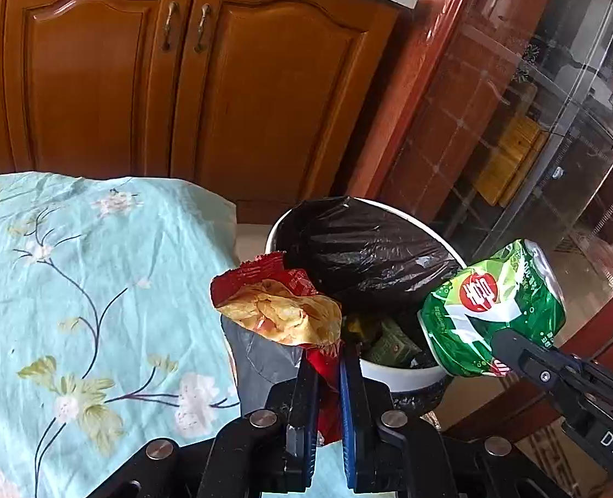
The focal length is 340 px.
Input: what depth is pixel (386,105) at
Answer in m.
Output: About 0.798 m.
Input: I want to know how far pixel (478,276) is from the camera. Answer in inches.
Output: About 6.9 in.
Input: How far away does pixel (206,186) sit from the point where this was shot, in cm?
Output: About 86.4 cm.
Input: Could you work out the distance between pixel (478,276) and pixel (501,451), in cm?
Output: About 13.3 cm.
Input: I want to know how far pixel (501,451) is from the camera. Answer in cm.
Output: About 5.7 cm.
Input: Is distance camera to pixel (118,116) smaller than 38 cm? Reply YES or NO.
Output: NO.
